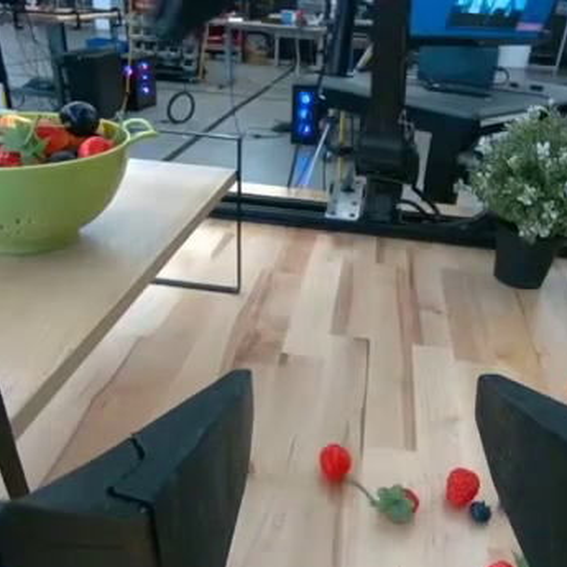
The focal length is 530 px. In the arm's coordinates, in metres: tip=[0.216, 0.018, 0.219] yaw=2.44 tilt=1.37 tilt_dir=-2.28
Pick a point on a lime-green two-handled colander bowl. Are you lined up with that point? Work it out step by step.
Lime-green two-handled colander bowl: pixel (2, 188)
Where the gripper would land, going straight down: below the picture
Error right in the picture ≈ -0.186 m
Error up in the picture ≈ 0.200 m
Picture right, in the arm's axes = (cos(yaw), sin(yaw)) = (cos(2.44), sin(2.44)) = (-0.764, 0.645)
Picture up, in the arm's axes = (-sin(yaw), cos(yaw)) = (-0.645, -0.764)
Move = error right × picture right + error up × picture up = -0.186 × (-0.764, 0.645) + 0.200 × (-0.645, -0.764) = (0.013, -0.273) m
New position = tip + move = (0.216, 0.018) + (0.013, -0.273) = (0.229, -0.255) m
Distance to move = √(0.013² + (-0.273)²) = 0.273 m
Lined up (within 0.02 m)? 0.273 ≥ 0.02, so no
